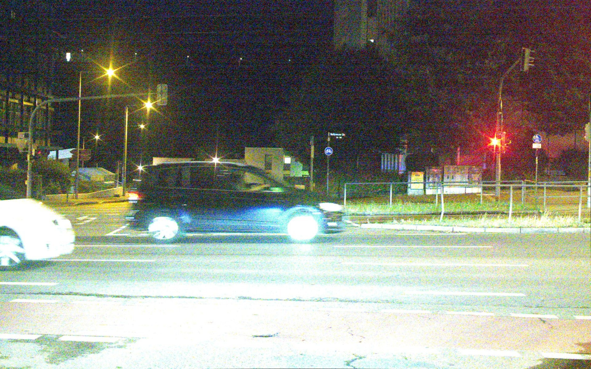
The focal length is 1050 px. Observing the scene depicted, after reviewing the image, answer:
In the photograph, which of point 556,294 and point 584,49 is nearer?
point 556,294

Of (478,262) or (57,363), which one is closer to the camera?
(57,363)

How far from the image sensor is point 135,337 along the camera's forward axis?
960 centimetres

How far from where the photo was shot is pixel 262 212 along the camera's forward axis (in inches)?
824

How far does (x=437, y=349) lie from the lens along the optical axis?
9.43m

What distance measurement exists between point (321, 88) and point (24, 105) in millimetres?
22470

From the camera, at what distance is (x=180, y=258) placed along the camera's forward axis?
17800 millimetres

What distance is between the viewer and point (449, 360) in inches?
349

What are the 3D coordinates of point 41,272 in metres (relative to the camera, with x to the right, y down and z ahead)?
(-3.71, 1.34, 15.53)

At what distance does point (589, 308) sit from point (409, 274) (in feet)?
12.1

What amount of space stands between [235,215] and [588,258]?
683cm

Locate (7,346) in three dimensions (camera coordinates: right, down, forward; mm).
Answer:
(-2450, 1413, 9045)

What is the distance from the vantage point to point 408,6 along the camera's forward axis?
64.7 metres

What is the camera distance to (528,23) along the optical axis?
55.5 m

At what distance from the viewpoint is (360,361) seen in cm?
875

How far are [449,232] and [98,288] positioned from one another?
39.7 feet

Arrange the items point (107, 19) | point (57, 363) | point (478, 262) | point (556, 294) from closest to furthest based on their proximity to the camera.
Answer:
point (57, 363) < point (556, 294) < point (478, 262) < point (107, 19)

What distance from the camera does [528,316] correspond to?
11738 mm

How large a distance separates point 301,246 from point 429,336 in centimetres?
1055

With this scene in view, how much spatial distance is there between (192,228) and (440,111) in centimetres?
3290

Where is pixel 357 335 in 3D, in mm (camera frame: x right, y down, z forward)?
(611, 1465, 10038)

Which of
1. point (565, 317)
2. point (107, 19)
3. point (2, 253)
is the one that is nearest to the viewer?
point (565, 317)

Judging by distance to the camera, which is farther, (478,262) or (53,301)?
(478,262)
